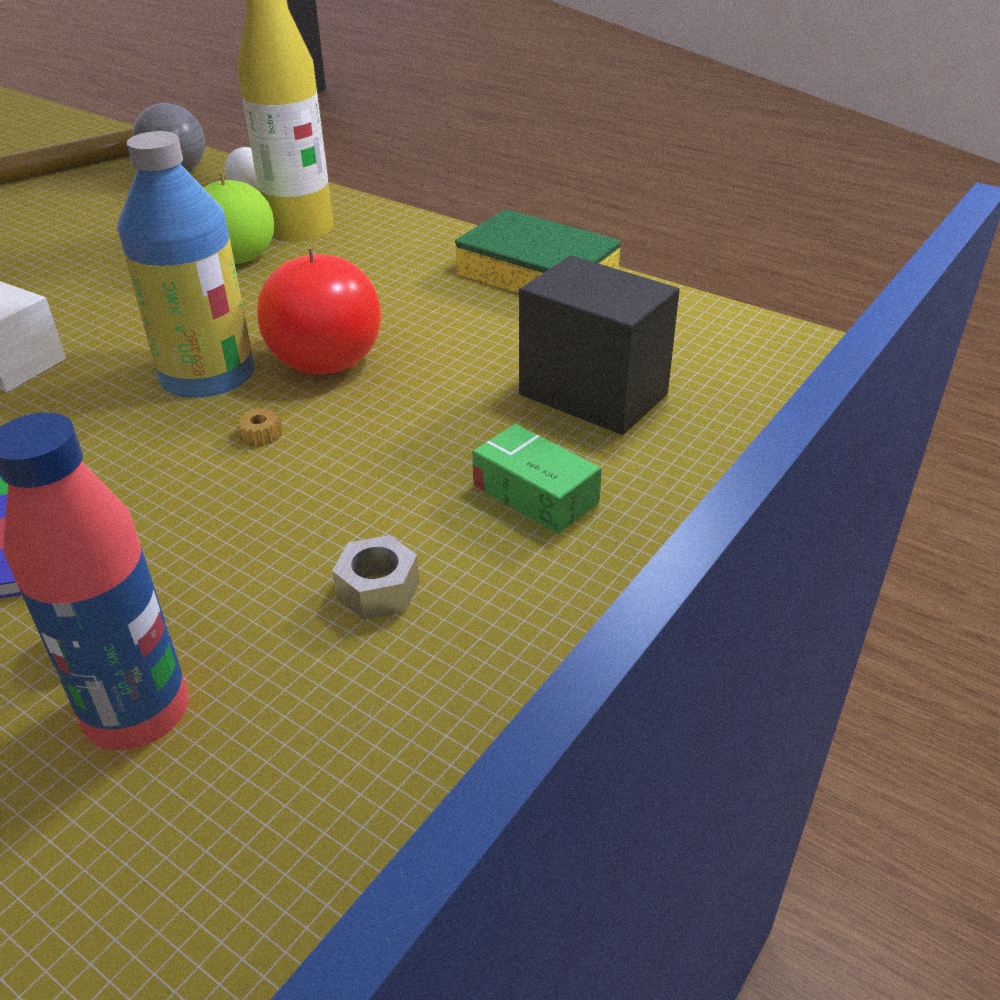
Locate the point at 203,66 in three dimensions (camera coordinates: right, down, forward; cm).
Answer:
(-119.5, -174.7, 401.8)

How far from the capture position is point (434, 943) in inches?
10.61

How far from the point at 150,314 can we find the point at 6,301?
0.117 metres

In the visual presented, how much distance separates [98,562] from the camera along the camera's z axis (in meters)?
0.388

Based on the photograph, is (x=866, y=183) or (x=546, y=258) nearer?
(x=546, y=258)

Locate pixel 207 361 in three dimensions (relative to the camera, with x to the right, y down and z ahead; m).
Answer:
(-0.193, -0.092, 0.659)

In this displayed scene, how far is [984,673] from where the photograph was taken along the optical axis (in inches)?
60.21

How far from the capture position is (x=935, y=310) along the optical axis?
22.19 inches

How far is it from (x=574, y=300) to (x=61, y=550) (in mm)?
342

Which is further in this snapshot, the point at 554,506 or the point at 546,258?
the point at 546,258

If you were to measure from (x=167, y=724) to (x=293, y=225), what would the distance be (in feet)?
1.707

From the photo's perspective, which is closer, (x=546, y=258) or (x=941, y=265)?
(x=941, y=265)

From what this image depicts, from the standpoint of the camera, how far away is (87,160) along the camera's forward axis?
3.247ft

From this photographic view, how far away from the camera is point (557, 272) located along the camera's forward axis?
0.637 meters

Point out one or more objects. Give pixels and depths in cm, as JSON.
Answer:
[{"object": "bottle", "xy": [87, 587], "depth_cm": 39.1}, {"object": "nut", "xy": [373, 563], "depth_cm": 53.2}]

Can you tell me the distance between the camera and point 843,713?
1.474m

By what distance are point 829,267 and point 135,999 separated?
2552 millimetres

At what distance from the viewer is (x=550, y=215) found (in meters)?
2.857
